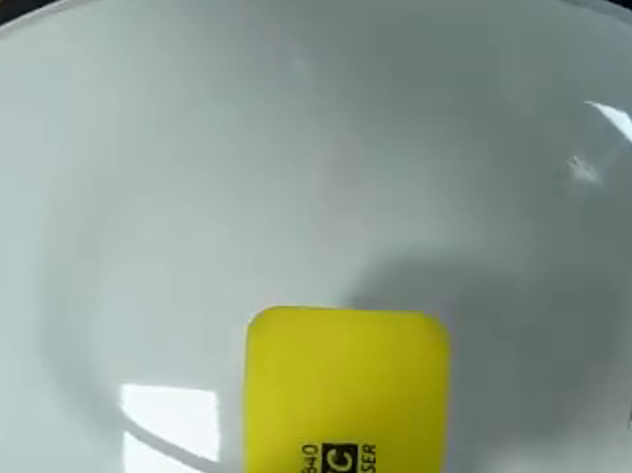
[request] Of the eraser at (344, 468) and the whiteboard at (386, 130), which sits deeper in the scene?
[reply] the whiteboard
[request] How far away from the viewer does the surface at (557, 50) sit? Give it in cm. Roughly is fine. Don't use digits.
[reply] eighteen centimetres
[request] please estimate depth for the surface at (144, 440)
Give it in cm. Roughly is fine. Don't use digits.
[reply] sixteen centimetres
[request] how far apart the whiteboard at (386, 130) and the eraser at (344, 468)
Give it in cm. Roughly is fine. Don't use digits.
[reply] fourteen centimetres
